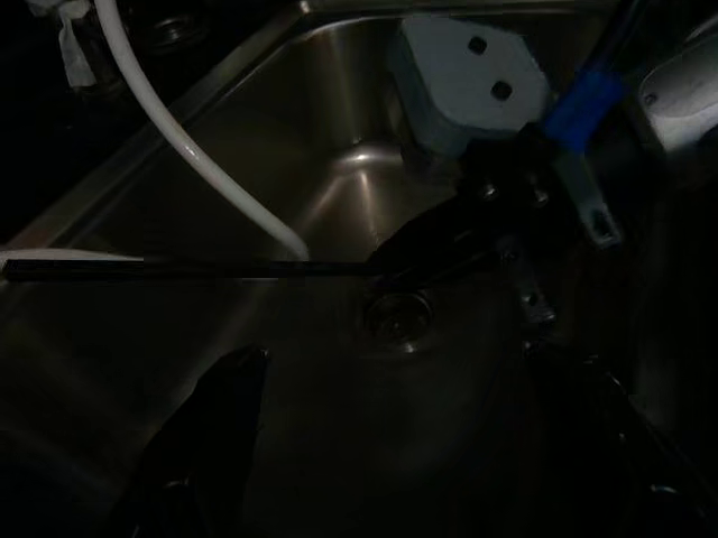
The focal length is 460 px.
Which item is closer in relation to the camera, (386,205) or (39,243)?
(39,243)

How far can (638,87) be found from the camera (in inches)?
5.67

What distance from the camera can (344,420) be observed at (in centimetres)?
39.9

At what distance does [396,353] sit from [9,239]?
1.044 feet

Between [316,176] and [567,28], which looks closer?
[567,28]

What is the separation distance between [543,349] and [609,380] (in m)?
0.018

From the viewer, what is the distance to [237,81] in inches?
15.97

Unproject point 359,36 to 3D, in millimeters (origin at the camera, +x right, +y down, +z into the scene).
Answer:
(-4, -250, 492)

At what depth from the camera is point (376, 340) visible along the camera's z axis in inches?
18.04

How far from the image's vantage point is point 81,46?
329 mm

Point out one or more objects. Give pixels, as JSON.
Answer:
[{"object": "white hose", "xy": [203, 164]}, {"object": "thin black chopstick", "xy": [192, 269]}]

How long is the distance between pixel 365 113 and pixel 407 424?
0.355m

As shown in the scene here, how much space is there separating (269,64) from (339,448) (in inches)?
14.15

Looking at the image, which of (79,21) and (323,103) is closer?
(79,21)

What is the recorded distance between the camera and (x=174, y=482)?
0.067 metres

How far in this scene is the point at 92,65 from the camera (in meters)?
0.347

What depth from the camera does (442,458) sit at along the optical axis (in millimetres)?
371

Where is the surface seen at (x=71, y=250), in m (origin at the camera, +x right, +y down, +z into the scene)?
(-0.182, -0.011, 0.283)
